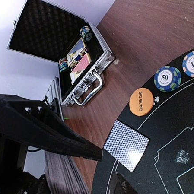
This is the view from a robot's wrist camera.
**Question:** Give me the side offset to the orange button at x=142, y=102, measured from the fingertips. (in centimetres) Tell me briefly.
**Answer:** Maybe 10.2 cm to the right.

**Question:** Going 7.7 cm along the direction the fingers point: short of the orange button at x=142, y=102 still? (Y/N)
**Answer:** Y

